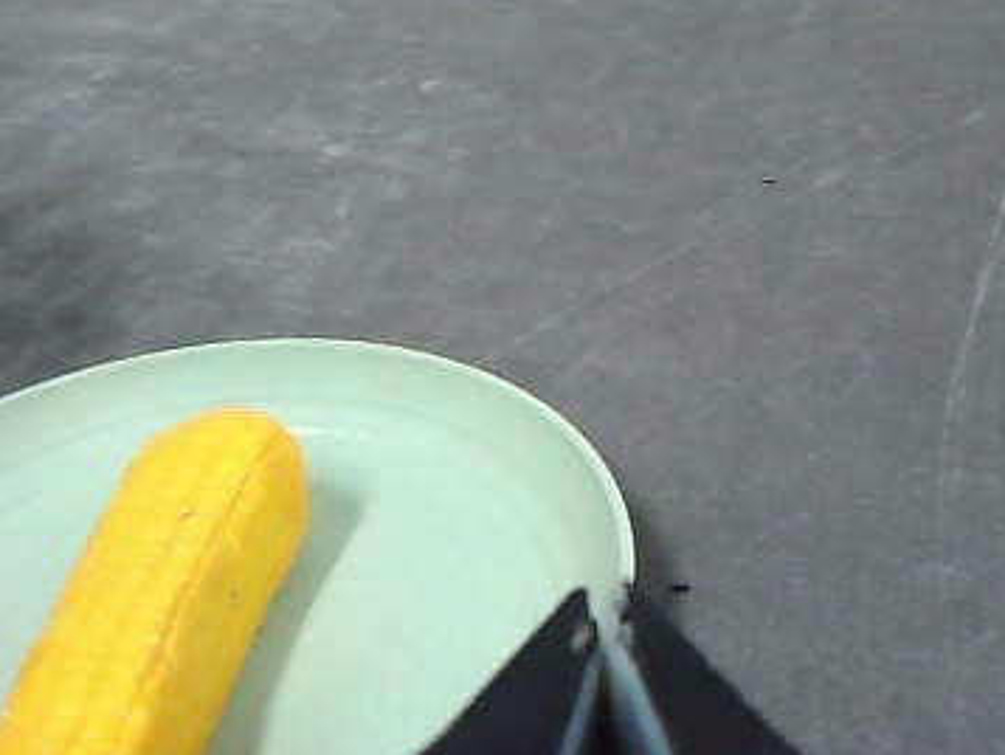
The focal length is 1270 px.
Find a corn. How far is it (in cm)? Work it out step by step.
Location: (147, 635)
Endpoints: (51, 612), (229, 695)
Span in pixels = √((229 - 51)² + (695 - 612)²) = 196 px
Physical span ≈ 4.0 cm
Depth = focal length × physical span / span in pixels = 1270 × 4.0 / 196 = 25.9 cm
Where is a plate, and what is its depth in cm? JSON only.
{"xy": [485, 519], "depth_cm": 32.8}
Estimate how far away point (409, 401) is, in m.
0.356
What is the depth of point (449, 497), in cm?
33.6
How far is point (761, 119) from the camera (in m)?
0.570
